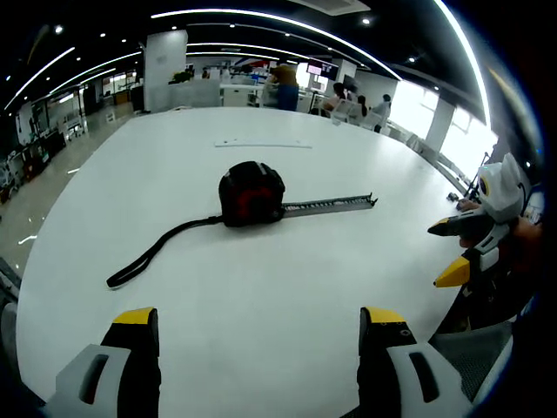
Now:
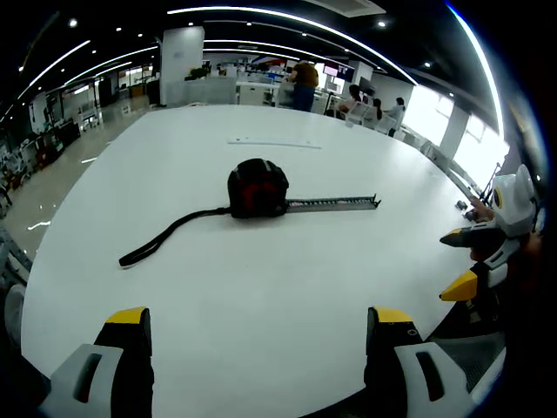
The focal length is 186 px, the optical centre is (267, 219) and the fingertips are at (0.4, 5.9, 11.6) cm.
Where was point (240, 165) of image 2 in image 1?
[232, 169]
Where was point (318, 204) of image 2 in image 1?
[315, 206]
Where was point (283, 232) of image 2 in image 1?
[279, 238]
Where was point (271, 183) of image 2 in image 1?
[268, 187]
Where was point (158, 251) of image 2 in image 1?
[149, 266]
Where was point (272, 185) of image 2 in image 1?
[268, 189]
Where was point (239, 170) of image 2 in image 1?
[231, 174]
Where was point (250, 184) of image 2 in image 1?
[245, 189]
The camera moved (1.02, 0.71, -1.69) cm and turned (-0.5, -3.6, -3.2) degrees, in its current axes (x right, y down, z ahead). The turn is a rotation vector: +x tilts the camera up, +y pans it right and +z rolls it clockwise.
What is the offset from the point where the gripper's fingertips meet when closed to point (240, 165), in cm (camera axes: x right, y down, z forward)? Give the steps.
In image 1: (232, 169)
Lens distortion: small
Corrected for the turn = (232, 169) rotated by (0.5, 3.6, 3.2) degrees = (247, 166)
Parallax in x = 247 - 240 = 7 px, too small to triangulate
Depth by eye ≈ 25.2 cm
Right of the camera ≈ -3.8 cm
Down from the camera ≈ -7.7 cm
From the fingertips = (right, down, depth) - fingertips = (-3.8, -7.7, 25.2) - (0.4, 5.9, 11.6) = (-4.2, -13.6, 13.6) cm
Is that point where the fingertips would close? no
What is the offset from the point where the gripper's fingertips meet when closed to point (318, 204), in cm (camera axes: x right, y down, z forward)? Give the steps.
In image 1: (315, 206)
Lens distortion: too large to triangulate
Depth by eye ≈ 32.4 cm
Right of the camera ≈ 9.2 cm
Down from the camera ≈ -2.8 cm
From the fingertips = (right, down, depth) - fingertips = (9.2, -2.8, 32.4) - (0.4, 5.9, 11.6) = (8.8, -8.7, 20.8) cm
Is that point where the fingertips would close? no
